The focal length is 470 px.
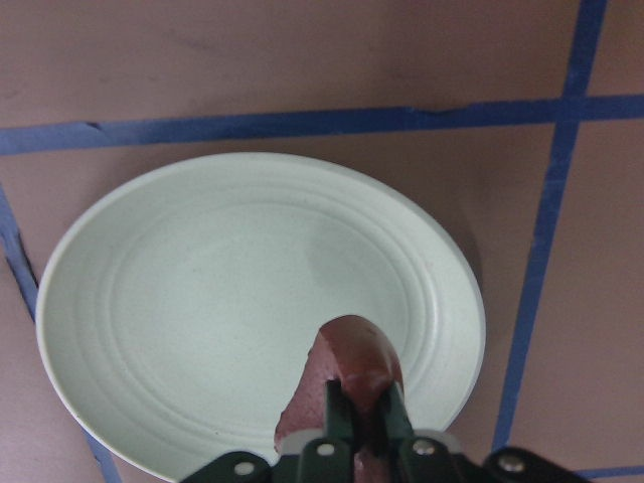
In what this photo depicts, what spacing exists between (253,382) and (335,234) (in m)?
0.098

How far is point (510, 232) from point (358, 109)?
91 millimetres

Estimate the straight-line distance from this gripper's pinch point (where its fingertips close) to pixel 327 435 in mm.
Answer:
39

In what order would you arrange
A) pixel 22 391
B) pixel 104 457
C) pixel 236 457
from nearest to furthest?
1. pixel 236 457
2. pixel 22 391
3. pixel 104 457

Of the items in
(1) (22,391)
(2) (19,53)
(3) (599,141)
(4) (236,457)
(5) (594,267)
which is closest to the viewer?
(4) (236,457)

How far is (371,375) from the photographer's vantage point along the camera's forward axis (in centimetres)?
14.0

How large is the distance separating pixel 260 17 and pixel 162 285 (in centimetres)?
12.4

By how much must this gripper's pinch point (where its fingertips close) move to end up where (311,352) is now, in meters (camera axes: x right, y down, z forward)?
(-0.017, -0.017, 0.013)

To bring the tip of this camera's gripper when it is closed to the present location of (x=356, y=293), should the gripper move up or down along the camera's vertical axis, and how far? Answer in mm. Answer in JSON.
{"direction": "up", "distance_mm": 33}

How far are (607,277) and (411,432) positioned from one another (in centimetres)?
15.6

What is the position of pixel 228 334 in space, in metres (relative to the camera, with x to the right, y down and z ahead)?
(-0.048, 0.047, 0.230)

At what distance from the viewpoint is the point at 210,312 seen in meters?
0.224

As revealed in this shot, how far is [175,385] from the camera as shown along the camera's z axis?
24.5 centimetres

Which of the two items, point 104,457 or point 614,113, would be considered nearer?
point 614,113

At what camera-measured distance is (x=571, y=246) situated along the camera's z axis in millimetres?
215

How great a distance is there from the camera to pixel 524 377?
10.06 inches

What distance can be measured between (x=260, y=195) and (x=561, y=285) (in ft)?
0.497

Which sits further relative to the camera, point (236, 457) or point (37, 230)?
point (37, 230)

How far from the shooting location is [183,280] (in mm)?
214

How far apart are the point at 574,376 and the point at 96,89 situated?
27.2 cm

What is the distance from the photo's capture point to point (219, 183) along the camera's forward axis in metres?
0.184

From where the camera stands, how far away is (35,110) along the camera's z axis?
17.7cm

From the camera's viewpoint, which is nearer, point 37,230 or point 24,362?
point 37,230

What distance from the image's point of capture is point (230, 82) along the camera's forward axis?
17.5 centimetres

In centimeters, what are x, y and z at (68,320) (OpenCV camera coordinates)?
(-11.5, 3.6, 20.7)

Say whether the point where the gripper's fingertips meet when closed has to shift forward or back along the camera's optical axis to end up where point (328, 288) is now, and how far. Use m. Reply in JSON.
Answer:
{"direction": "forward", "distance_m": 0.059}

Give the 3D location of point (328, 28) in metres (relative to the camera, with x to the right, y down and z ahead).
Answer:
(0.001, -0.076, 0.167)
